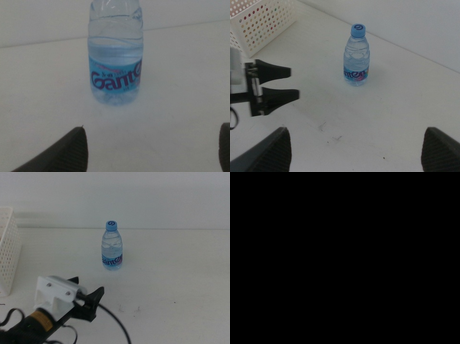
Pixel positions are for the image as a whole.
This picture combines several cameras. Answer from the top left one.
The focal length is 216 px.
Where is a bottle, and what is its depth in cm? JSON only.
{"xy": [115, 67], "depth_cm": 23.9}
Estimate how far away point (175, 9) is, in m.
0.514
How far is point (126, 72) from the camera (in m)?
0.247
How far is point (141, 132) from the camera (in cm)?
24.6
